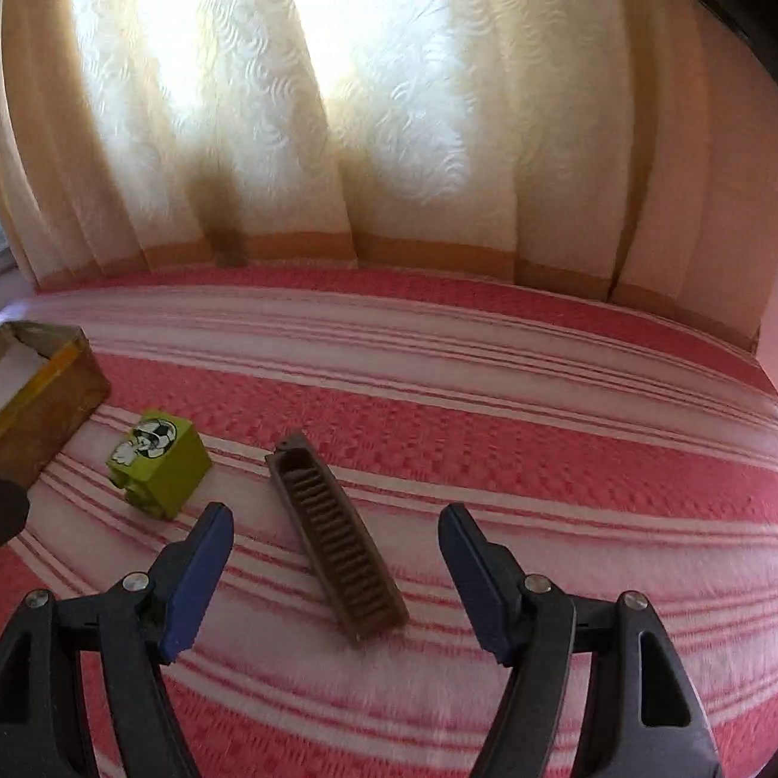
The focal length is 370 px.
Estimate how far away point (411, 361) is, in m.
0.21
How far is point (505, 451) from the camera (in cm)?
15.9
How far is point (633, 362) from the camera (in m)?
0.20
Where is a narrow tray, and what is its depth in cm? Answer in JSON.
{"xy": [336, 542], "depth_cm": 12.0}
